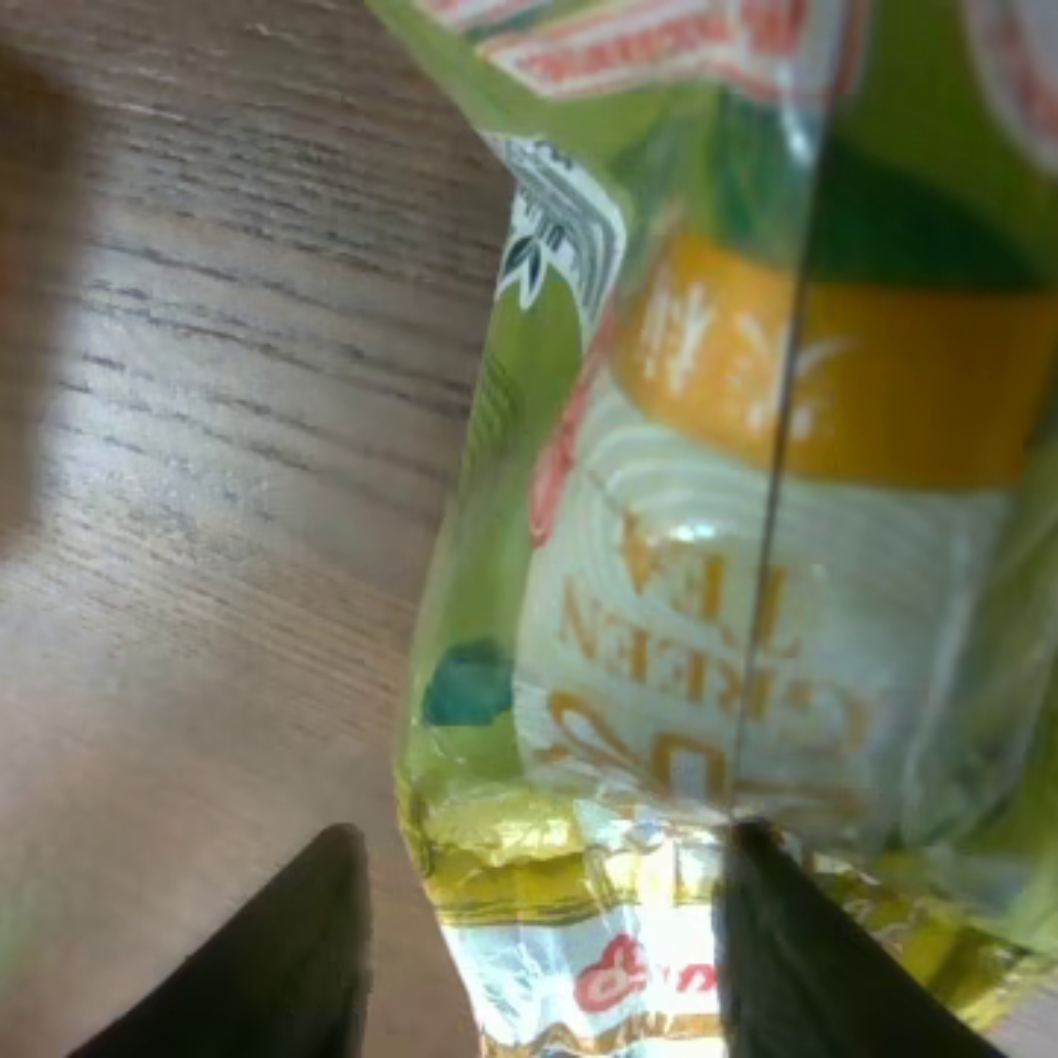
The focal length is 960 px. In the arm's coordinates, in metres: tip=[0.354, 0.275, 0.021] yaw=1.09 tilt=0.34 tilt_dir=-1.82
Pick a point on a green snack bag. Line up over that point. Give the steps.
Green snack bag: at (750, 630)
Spot straight below the gripper: (628, 682)
Gap right in the image ≈ 0.016 m
Gap up in the image ≈ 0.033 m
Image right, in the arm's axes = (cos(yaw), sin(yaw)) = (cos(1.09), sin(1.09)) = (0.462, 0.887)
Image up, in the arm's axes = (-sin(yaw), cos(yaw)) = (-0.887, 0.462)
Move = gap right × image right + gap up × image up = 0.016 × (0.462, 0.887) + 0.033 × (-0.887, 0.462) = (-0.022, 0.029) m
Target = tip + move = (0.354, 0.275) + (-0.022, 0.029) = (0.332, 0.304) m
Distance to move = √((-0.022)² + 0.029²) = 0.036 m
Lined up to begin with (within 0.02 m)? 0.036 ≥ 0.02, so no
